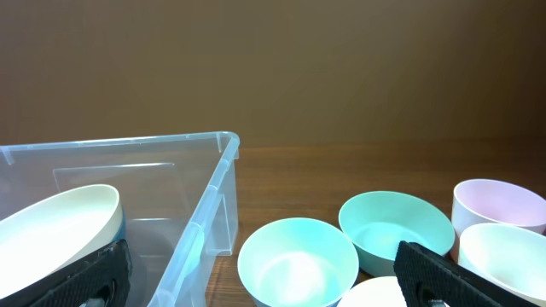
The camera is separated from the pink cup at (490,200) by 30.6 cm.
The lateral offset of the light blue bowl at (299,258) from the gripper fingertips is 3.3 cm to the right.
Relative to the jaws, the side-to-side position of the pink cup at (490,200) is 24.4 cm to the right.
From the end effector fingertips to the pale cyan bowl at (387,217) it is 31.6 cm.
